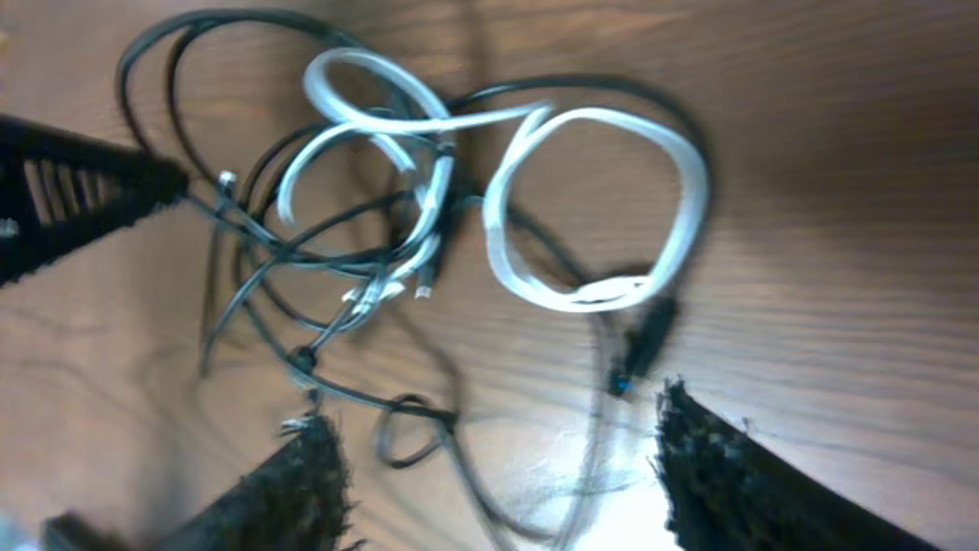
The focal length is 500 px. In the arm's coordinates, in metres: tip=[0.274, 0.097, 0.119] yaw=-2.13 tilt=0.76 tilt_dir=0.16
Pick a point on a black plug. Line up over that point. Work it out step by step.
Black plug: pixel (647, 339)
Going straight down, the gripper lands at: (652, 392)
Offset right in the image ≈ -0.001 m
Offset up in the image ≈ 0.021 m
Image right, in the arm's axes = (cos(yaw), sin(yaw)) = (cos(-2.13), sin(-2.13)) = (-0.531, -0.848)
Image up, in the arm's axes = (-sin(yaw), cos(yaw)) = (0.848, -0.531)
Move = offset right * image right + offset up * image up = -0.001 * (-0.531, -0.848) + 0.021 * (0.848, -0.531) = (0.018, -0.010) m
Goal = tip + move = (0.274, 0.097) + (0.018, -0.010) = (0.292, 0.087) m
Distance to move = sqrt(0.018^2 + (-0.010)^2) = 0.021 m
Lined up to begin with (within 0.02 m)? 0.021 >= 0.02, so no
